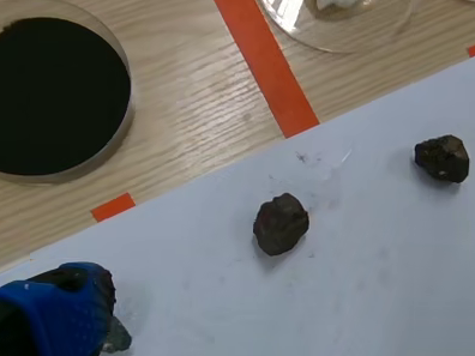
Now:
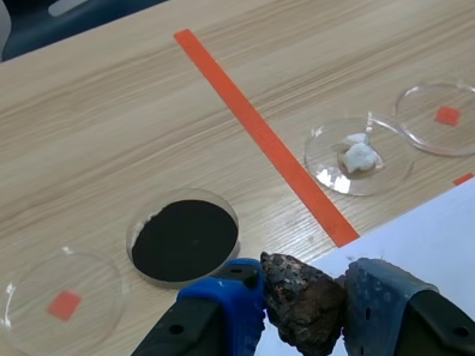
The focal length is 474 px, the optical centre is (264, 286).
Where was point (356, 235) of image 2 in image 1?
[315, 121]
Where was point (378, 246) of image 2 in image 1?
[344, 142]
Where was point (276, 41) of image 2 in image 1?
out of view
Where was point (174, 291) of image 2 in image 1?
[23, 189]
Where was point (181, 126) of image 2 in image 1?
out of view
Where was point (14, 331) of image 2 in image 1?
out of view
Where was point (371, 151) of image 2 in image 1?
out of view
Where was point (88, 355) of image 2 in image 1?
out of view
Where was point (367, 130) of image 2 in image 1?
out of view
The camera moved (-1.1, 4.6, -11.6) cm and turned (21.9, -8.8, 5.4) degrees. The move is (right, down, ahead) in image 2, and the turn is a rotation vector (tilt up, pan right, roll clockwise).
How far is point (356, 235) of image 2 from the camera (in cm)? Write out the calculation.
Same point in image 1: (315, 121)
Lens distortion: small
Corrected for the turn = (315, 121) rotated by (-21.9, 8.8, -5.4) degrees = (379, 299)
Shift in y = 299 - 235 = 64 px
Pixels from centre = 299 - 286 = 13 px
Depth = (focal length * move down - pixels from centre * move ahead) / shift = (474 * 4.6 - 13 * (-11.6)) / 64 = (2180.4 - (-150.8)) / 64 = 2331.2 / 64 = 36.4 cm
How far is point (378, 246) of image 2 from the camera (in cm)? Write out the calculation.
Same point in image 1: (344, 142)
Lens distortion: small
Corrected for the turn = (344, 142) rotated by (-21.9, 8.8, -5.4) degrees = (411, 316)
Shift in y = 316 - 246 = 70 px
Pixels from centre = 316 - 286 = 30 px
Depth = (focal length * move down - pixels from centre * move ahead) / shift = (474 * 4.6 - 30 * (-11.6)) / 70 = (2180.4 - (-348)) / 70 = 2528.4 / 70 = 36.1 cm
